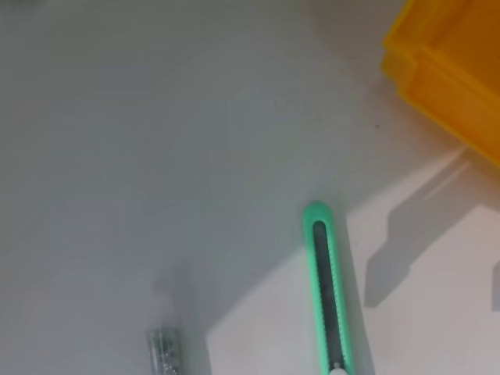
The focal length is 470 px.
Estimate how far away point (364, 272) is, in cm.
23.6
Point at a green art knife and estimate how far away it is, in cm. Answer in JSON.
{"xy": [327, 298], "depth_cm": 22.9}
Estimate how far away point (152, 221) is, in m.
0.245
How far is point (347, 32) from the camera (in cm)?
26.1
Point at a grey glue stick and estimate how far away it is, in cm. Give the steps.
Position in the image: (164, 348)
Edges: (150, 353), (180, 350)
Span in the image = √((180 - 150)² + (353 - 350)²) = 30 px
Actual span ≈ 1.5 cm
Distance = focal length · actual span / span in the image = 470 · 1.5 / 30 = 23.5 cm
